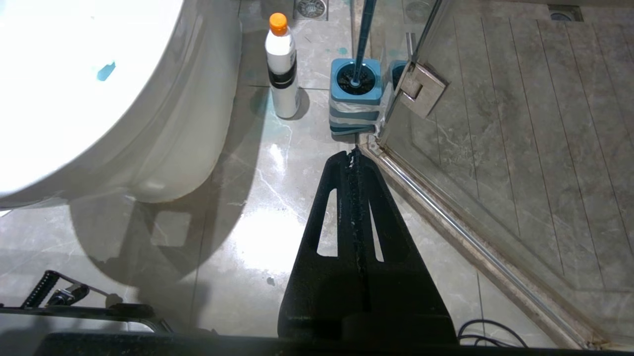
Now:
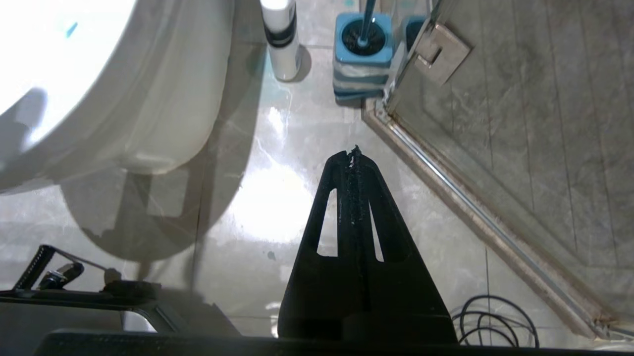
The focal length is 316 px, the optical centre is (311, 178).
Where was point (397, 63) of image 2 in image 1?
[386, 100]
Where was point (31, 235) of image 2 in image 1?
[37, 262]
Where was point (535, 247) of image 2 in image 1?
[524, 271]
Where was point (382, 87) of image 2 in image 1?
[374, 122]
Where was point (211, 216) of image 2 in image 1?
[213, 242]
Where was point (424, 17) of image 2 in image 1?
[407, 60]
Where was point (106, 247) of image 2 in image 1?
[110, 273]
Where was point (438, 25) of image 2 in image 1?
[418, 66]
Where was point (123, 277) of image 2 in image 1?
[124, 301]
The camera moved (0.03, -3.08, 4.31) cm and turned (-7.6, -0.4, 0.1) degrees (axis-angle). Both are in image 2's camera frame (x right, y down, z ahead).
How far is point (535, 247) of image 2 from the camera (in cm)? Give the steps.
Match in image 1: (524, 271)
Lens distortion: too large to triangulate
Depth: about 59.4 cm
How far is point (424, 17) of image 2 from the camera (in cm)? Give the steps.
Match in image 1: (407, 60)
Lens distortion: small
With the camera's turn undone = (407, 60) rotated by (7.6, 0.4, -0.1) degrees = (415, 9)
Parallax in x = 415 - 424 = -9 px, too small to triangulate
Depth: about 38.8 cm
